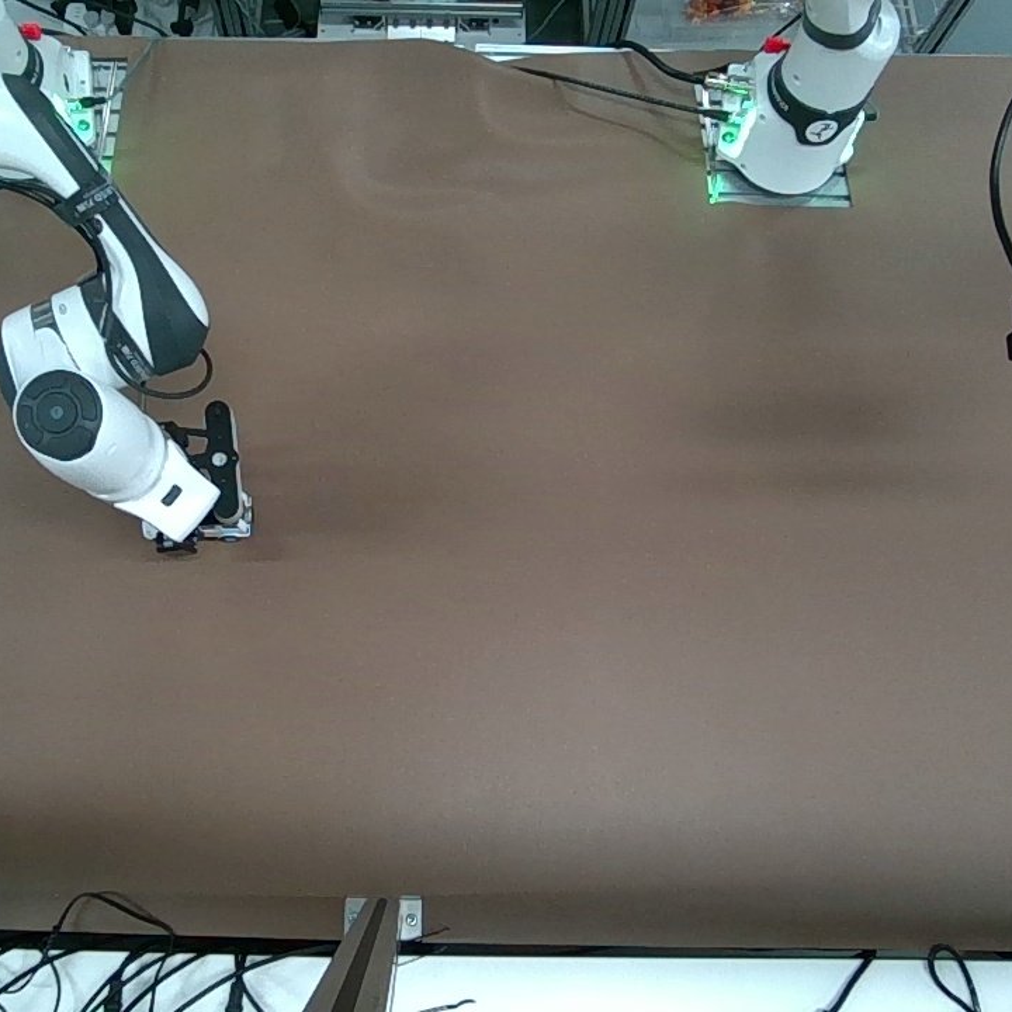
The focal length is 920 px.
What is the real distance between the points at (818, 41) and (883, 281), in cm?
32.4
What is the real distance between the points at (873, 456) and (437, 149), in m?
0.691
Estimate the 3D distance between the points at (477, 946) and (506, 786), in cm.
16.3
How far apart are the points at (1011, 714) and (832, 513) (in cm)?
28.9
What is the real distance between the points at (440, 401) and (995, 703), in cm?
72.3
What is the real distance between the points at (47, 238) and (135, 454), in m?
0.616
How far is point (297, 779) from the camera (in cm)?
100.3
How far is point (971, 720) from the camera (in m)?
1.026
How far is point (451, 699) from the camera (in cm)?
103.4
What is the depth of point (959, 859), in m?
0.981
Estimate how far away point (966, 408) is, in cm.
114.2
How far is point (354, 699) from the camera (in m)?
1.031
